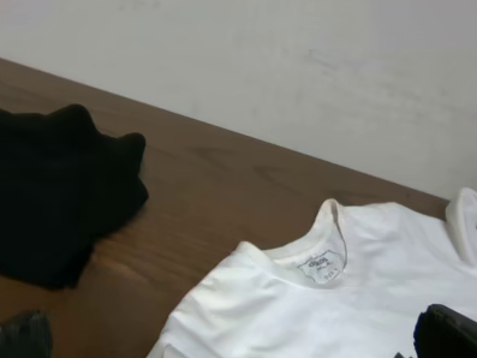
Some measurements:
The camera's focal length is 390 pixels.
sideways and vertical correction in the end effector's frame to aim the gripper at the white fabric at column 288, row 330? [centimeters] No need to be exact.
The gripper should go 4 cm right and 16 cm down.
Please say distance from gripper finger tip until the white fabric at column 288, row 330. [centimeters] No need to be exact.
The white fabric at column 288, row 330 is 23 cm away.
